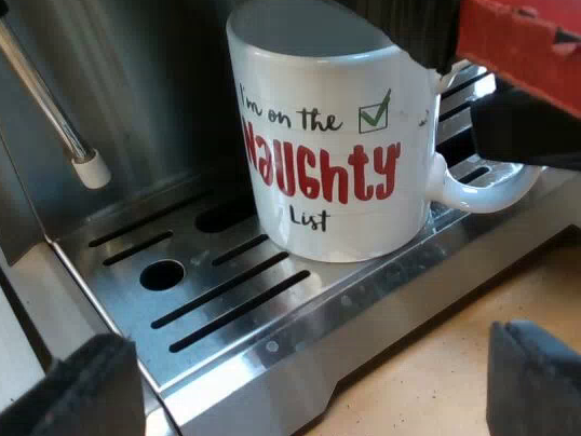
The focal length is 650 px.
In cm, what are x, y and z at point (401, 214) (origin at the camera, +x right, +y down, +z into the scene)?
(4.7, -0.2, 27.6)

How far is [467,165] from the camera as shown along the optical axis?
1.080 feet

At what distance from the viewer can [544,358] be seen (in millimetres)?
97

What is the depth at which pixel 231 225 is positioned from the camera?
12.46 inches

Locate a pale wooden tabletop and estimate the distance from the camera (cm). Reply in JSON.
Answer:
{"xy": [460, 389], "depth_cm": 29.3}

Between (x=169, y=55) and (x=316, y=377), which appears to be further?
(x=169, y=55)

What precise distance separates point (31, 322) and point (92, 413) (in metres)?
0.200

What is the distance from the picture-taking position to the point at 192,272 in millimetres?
286

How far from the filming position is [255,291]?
0.900ft

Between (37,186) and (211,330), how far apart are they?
0.107 m

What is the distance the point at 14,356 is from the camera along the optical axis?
0.872ft

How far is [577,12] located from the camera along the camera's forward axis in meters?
0.130

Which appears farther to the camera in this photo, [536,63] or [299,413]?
[299,413]

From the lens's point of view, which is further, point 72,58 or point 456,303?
point 456,303

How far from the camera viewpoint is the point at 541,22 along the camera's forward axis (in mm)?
129

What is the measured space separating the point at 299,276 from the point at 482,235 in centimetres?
8.7

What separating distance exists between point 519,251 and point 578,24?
0.696 ft

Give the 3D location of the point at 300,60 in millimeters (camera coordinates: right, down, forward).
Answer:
(4, -54, 225)
